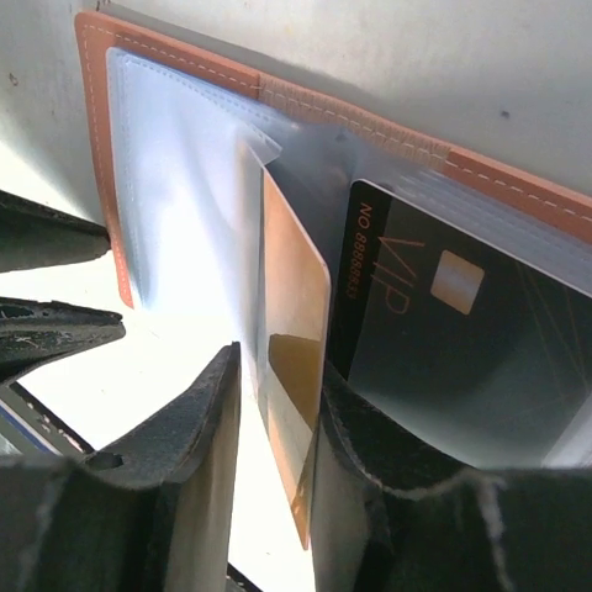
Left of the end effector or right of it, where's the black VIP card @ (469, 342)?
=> Right.
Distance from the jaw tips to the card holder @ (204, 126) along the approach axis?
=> 3.6 cm.
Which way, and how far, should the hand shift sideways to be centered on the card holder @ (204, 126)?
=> 1.6 cm left.
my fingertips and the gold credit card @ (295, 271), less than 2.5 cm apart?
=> No.
